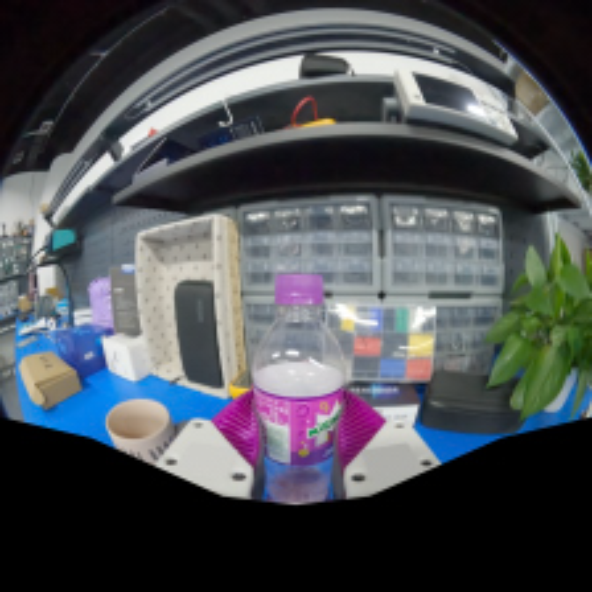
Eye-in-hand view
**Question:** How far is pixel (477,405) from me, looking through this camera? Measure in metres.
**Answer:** 0.222

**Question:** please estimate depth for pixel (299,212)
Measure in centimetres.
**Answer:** 41.6

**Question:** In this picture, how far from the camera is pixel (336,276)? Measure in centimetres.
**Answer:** 41.8

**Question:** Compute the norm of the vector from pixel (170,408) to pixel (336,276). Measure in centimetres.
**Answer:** 40.6

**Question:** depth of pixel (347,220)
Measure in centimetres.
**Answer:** 39.4

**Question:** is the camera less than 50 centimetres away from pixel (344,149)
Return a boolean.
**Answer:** true

